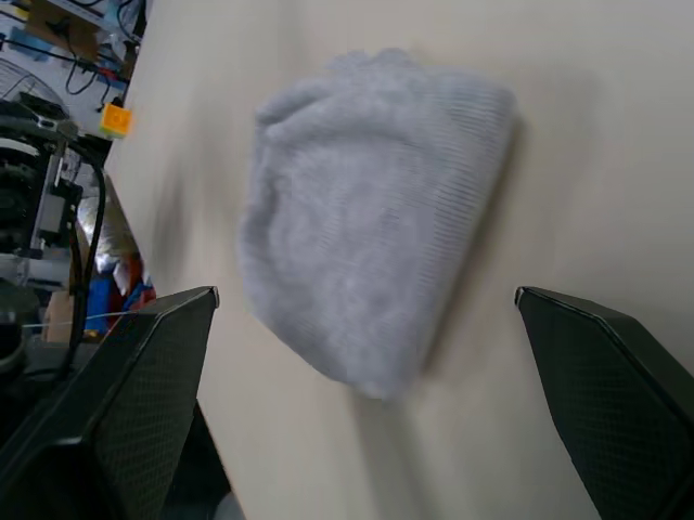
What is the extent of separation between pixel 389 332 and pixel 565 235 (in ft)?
0.162

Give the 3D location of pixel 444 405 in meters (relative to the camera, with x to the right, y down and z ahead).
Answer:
(0.027, 0.041, 0.117)

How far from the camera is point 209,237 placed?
286 mm

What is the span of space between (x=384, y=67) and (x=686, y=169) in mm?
89

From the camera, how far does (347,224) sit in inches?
5.34

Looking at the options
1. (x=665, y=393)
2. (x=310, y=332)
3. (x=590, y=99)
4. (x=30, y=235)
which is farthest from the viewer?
(x=30, y=235)

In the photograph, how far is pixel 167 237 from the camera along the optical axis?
36.3 centimetres

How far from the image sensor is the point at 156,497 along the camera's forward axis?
0.069 m

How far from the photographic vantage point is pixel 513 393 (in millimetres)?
100

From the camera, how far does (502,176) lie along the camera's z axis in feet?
0.357

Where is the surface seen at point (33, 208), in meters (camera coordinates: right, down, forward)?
(-0.171, -0.027, 0.228)

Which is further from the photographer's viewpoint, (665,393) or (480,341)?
(480,341)

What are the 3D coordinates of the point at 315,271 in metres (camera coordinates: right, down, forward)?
(-0.011, 0.005, 0.146)

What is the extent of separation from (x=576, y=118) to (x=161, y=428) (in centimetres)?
10.9

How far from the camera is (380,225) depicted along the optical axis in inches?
4.80

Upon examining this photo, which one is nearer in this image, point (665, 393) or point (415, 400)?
point (665, 393)

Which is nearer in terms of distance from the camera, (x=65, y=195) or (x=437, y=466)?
(x=437, y=466)

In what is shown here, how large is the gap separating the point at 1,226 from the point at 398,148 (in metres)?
0.223

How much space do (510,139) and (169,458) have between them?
0.104 metres

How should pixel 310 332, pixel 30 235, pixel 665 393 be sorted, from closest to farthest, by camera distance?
pixel 665 393 < pixel 310 332 < pixel 30 235

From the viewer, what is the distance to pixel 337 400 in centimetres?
15.3

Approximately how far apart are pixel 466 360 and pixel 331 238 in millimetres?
58

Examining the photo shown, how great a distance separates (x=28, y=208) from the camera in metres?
0.227
